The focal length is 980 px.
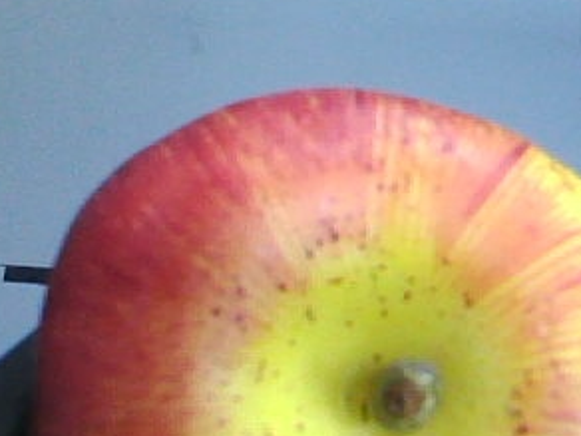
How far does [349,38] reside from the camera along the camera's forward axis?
4.536 feet

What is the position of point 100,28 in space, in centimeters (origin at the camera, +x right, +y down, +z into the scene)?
(-27.0, -27.0, 140.6)

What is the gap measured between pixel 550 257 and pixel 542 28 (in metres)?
1.356

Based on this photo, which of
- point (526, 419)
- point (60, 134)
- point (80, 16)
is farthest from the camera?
point (80, 16)

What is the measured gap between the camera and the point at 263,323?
94mm

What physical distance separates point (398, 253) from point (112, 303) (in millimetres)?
28

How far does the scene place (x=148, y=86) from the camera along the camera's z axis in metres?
1.351

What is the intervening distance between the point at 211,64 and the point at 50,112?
8.78 inches

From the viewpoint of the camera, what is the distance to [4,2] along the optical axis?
4.717 feet

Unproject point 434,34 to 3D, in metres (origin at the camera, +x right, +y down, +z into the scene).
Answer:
(0.206, -0.262, 1.382)

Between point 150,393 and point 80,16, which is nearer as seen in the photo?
point 150,393

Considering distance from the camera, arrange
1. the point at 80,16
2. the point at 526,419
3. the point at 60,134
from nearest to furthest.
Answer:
the point at 526,419 → the point at 60,134 → the point at 80,16

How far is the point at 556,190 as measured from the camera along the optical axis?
0.329ft

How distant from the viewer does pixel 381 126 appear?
0.101 meters

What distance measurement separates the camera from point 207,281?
0.312 feet

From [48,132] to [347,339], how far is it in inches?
50.16

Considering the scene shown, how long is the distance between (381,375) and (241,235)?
0.062 feet

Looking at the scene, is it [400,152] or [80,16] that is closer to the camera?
[400,152]

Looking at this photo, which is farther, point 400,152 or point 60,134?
point 60,134

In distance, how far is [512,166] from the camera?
0.330 feet

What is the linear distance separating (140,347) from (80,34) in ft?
4.475

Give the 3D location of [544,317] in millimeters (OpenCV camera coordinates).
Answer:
(24, 10, 94)

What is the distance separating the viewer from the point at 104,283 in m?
0.099
